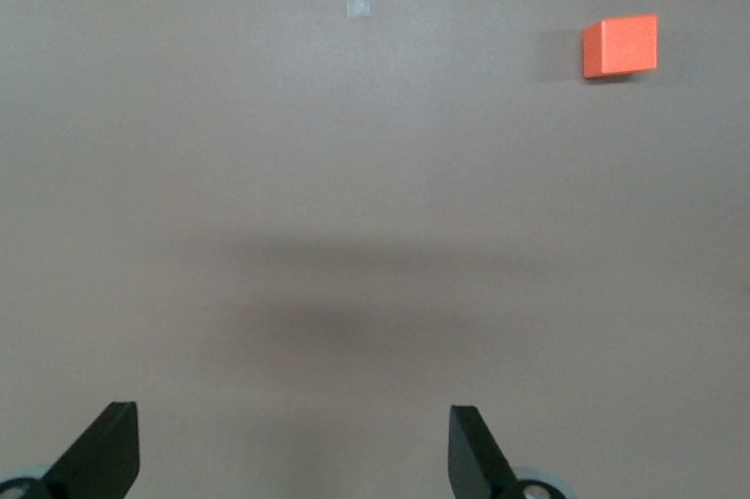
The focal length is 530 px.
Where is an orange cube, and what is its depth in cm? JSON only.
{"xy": [620, 46], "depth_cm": 48.9}
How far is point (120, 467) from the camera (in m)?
0.138
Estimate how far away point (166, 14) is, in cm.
56.2
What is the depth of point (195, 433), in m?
0.653
